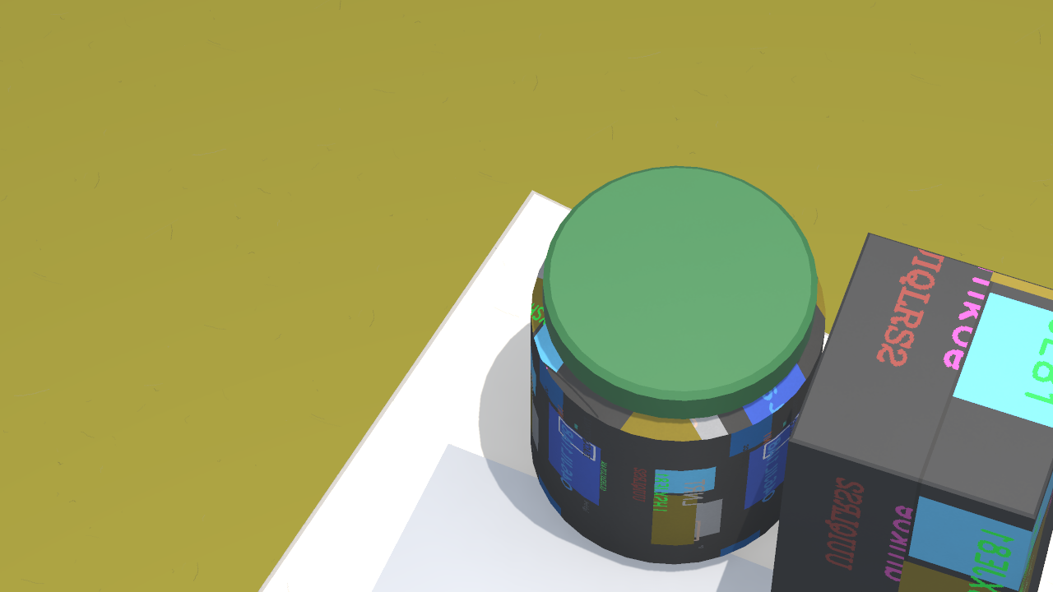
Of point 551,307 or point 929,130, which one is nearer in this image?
point 551,307

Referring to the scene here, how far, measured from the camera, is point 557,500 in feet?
4.047

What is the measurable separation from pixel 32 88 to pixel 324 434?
27.6 cm

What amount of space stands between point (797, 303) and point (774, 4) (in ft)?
3.531

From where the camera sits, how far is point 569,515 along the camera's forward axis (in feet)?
4.042

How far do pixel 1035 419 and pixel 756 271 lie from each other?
150 millimetres

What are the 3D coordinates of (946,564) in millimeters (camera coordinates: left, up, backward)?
(-113, -72, -1064)

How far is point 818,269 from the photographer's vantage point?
2135 mm

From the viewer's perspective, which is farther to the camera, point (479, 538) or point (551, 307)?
point (479, 538)

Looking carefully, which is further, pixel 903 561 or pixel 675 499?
pixel 675 499

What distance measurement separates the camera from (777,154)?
7.131 ft

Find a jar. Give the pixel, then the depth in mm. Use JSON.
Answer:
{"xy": [671, 363], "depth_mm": 1153}

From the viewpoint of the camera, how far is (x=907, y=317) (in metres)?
1.057

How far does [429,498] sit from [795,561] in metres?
0.188

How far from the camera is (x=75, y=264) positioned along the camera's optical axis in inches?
84.13

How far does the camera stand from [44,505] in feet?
6.762

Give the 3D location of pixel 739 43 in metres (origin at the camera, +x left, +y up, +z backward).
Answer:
(-0.119, 0.141, -2.212)

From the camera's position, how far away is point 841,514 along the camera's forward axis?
106.1 centimetres
